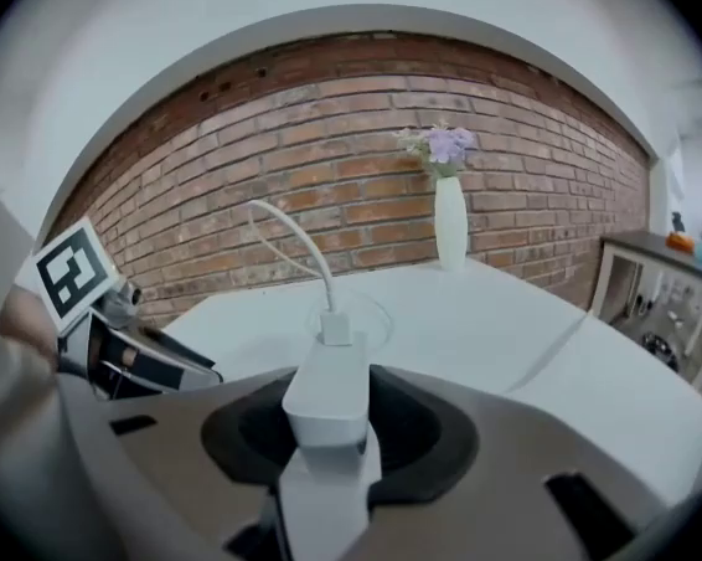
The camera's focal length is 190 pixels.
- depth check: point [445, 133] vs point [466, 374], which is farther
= point [445, 133]
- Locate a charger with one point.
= [328, 386]
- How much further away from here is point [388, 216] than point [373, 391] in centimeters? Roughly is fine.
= 39
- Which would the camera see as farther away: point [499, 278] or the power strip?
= not in this picture
